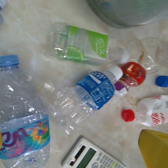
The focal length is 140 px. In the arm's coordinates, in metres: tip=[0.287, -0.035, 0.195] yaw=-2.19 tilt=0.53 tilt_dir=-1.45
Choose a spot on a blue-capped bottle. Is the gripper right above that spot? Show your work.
Blue-capped bottle: at (19, 115)
Going straight down, the gripper lands at: (33, 95)
Offset right in the picture: about -0.026 m
Offset up in the picture: about -0.026 m
Picture right, in the arm's axes = (cos(yaw), sin(yaw)) = (cos(-2.19), sin(-2.19)) = (-0.580, -0.814)
Picture up, in the arm's axes = (-sin(yaw), cos(yaw)) = (0.814, -0.580)
Move = offset right * picture right + offset up * picture up = -0.026 * (-0.580, -0.814) + (-0.026) * (0.814, -0.580) = (-0.006, 0.036) m
Goal = tip + move = (0.287, -0.035) + (-0.006, 0.036) = (0.281, 0.001) m
Length of the move = sqrt((-0.006)^2 + 0.036^2) = 0.036 m
Lined up (within 0.02 m)? 0.036 >= 0.02, so no
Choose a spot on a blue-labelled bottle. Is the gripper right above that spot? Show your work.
Blue-labelled bottle: at (94, 89)
Going straight down, the gripper lands at: (33, 95)
Offset right in the picture: about 0.098 m
Offset up in the picture: about 0.012 m
Picture right, in the arm's axes = (cos(yaw), sin(yaw)) = (cos(-2.19), sin(-2.19)) = (-0.580, -0.814)
Picture up, in the arm's axes = (-sin(yaw), cos(yaw)) = (0.814, -0.580)
Move = offset right * picture right + offset up * picture up = 0.098 * (-0.580, -0.814) + 0.012 * (0.814, -0.580) = (-0.047, -0.087) m
Goal = tip + move = (0.287, -0.035) + (-0.047, -0.087) = (0.240, -0.122) m
Length of the move = sqrt((-0.047)^2 + (-0.087)^2) = 0.099 m
Lined up (within 0.02 m)? 0.099 >= 0.02, so no
